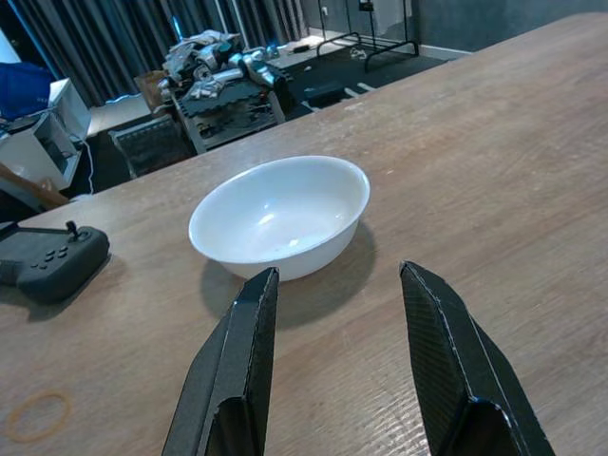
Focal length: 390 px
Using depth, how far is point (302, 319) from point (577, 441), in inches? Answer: 6.4 in
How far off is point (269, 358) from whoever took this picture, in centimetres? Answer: 9.2 cm
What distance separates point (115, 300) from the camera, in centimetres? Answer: 34.5 cm
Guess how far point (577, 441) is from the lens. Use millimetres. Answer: 178 mm
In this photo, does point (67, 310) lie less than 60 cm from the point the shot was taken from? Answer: yes
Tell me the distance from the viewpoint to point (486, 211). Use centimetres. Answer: 32.5 cm
